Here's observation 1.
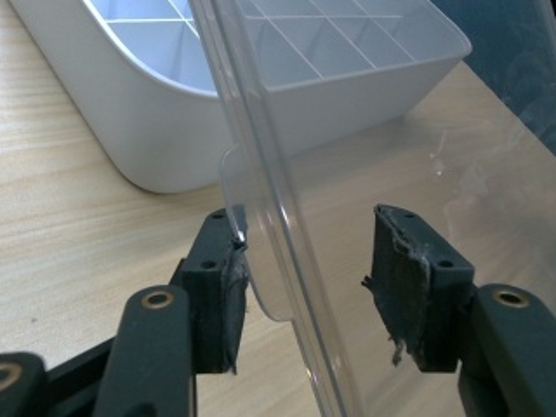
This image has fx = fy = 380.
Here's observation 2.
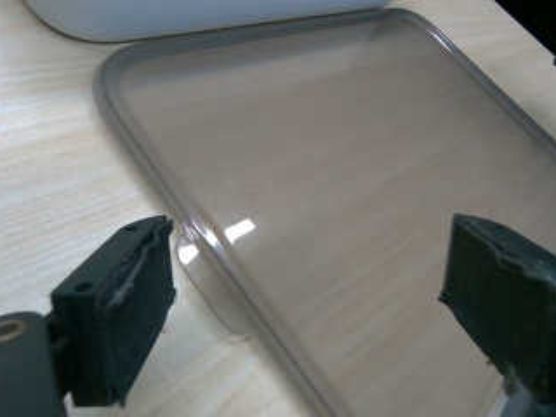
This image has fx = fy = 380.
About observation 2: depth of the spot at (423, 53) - 0.314 meters.
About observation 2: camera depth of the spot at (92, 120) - 0.160 meters.
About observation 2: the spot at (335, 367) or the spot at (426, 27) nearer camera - The spot at (335, 367).
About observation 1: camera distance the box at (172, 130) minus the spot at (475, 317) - 0.101 meters.
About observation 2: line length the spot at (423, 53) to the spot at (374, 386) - 0.274 meters.
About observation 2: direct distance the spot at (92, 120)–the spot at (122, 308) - 0.117 meters.
